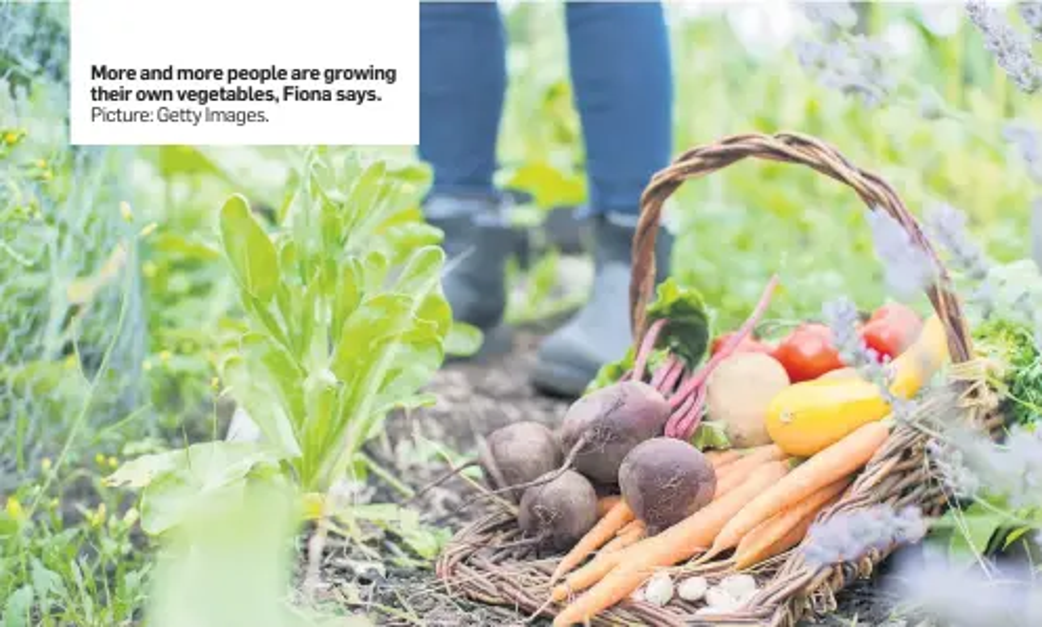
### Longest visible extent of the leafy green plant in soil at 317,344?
Roughly 0.42 metres.

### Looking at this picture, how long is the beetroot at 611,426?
Roughly 0.10 metres.

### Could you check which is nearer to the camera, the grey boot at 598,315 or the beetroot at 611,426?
The beetroot.

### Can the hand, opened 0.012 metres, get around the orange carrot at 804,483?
No.

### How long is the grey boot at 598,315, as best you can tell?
Roughly 0.24 metres.

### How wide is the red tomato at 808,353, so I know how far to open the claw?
Roughly 0.06 metres.

